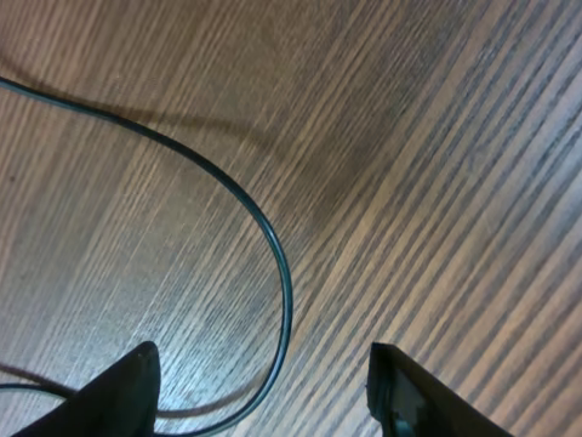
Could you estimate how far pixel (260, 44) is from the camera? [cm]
14 cm.
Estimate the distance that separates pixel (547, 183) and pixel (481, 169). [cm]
2 cm.
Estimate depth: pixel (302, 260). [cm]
15 cm.
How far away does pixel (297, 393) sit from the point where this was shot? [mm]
152 mm.
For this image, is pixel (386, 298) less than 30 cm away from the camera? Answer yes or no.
Yes.
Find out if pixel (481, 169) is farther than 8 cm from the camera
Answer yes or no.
Yes.
